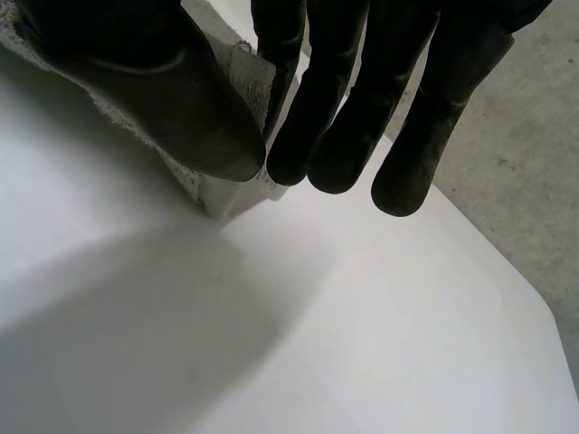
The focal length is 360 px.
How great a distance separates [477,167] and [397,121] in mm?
160

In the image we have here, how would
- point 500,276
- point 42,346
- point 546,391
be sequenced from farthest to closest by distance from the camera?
1. point 500,276
2. point 546,391
3. point 42,346

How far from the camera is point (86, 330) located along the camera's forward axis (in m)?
0.139

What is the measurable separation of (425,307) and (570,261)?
438mm

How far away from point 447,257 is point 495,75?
13.16 inches

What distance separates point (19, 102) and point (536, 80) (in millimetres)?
650

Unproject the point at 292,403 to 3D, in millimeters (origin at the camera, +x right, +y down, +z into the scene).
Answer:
(3, 92, 173)

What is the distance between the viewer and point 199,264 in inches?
7.65

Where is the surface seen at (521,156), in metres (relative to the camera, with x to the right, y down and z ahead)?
(0.384, -0.094, 0.577)

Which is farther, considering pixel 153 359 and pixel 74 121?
pixel 74 121

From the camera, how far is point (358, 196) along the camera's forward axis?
39.2 cm

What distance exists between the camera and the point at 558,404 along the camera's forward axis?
36.2 cm

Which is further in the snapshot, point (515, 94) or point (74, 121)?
point (515, 94)

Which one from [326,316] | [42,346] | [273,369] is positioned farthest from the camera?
[326,316]

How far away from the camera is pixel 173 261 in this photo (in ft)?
0.606

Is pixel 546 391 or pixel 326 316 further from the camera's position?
pixel 546 391

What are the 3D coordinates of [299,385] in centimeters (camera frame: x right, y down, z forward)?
(0.7, 8.8, 18.2)

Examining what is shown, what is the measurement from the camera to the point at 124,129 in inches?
8.95

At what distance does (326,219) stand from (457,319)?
0.534ft

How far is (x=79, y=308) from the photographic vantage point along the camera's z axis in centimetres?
14.2

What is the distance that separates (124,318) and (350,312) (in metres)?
0.150

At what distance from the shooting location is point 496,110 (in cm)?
57.8

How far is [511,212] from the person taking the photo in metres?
0.605
